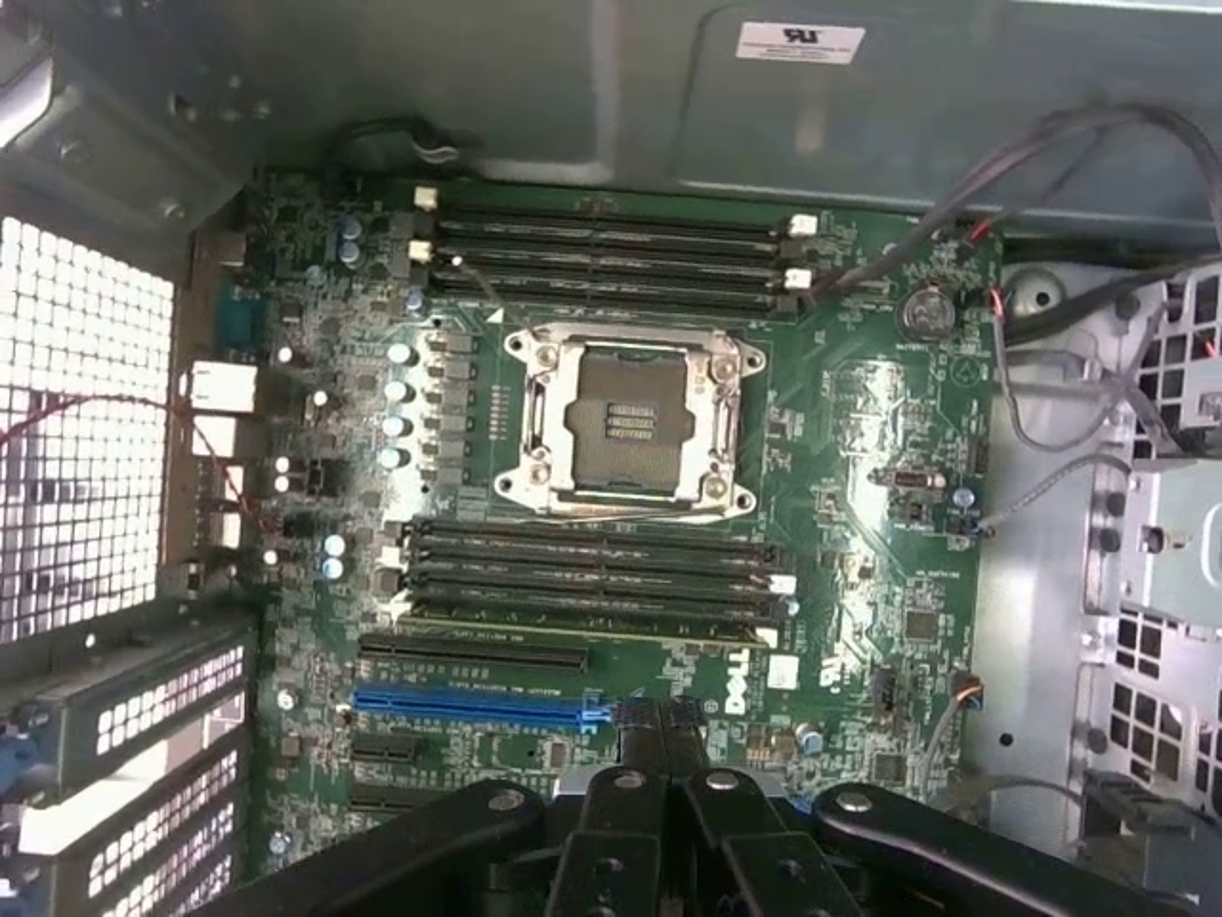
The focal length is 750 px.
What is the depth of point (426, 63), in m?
0.221
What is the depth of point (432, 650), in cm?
29.4
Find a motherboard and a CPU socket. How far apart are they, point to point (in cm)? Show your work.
Motherboard: at (592, 463), depth ≈ 29.9 cm
CPU socket: at (631, 405), depth ≈ 30.0 cm
Gap across the image ≈ 2.7 cm
Depth gap = 30.0 − 29.9 = 0.1 cm
Straight-line distance = √(gap across the image² + depth gap²) = √(2.7² + 0.1²) = 2.7 cm
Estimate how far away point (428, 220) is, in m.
0.283
